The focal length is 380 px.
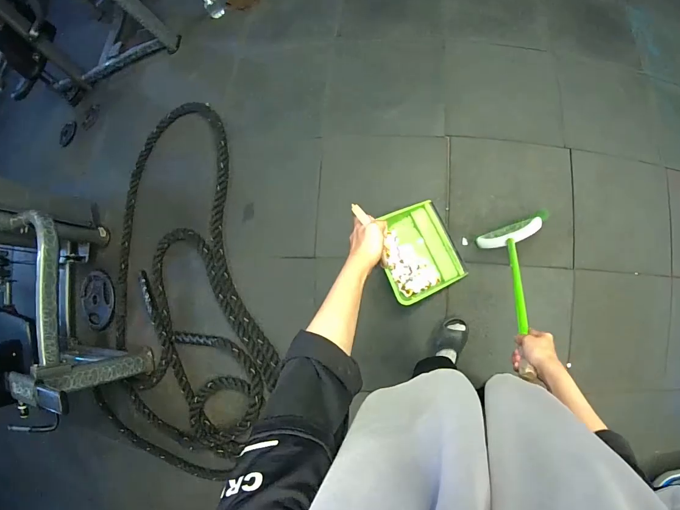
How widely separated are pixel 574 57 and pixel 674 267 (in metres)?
1.009

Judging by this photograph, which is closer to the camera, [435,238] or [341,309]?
[341,309]

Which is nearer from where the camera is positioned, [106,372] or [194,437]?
[106,372]

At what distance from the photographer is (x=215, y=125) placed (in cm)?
152.1

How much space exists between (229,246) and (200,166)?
393mm

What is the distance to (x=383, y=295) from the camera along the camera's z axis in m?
1.339

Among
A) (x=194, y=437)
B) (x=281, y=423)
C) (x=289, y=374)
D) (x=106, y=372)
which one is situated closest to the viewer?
(x=281, y=423)

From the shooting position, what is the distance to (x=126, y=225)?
61.06 inches

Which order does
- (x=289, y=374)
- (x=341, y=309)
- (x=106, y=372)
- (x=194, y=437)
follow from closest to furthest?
(x=289, y=374), (x=341, y=309), (x=106, y=372), (x=194, y=437)

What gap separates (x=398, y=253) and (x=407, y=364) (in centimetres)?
39.3

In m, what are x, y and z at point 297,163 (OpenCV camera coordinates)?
(-0.172, -0.361, 1.453)

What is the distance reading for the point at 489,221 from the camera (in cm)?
126.2

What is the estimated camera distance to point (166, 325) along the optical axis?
1453 mm

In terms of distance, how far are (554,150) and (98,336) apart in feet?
7.135

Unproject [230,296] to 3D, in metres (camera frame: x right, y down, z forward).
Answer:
(-0.428, 0.150, 1.413)

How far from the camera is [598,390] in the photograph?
1.117m

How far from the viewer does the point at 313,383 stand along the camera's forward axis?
0.351 m

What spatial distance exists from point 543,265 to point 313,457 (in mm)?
1227

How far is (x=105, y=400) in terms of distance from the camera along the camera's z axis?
1475 mm

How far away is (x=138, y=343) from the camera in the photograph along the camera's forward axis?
1.440 m

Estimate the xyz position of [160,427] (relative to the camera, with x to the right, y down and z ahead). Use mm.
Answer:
(-837, 728, 1419)

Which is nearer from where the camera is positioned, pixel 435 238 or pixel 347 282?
pixel 347 282

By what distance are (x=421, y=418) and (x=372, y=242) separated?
269mm
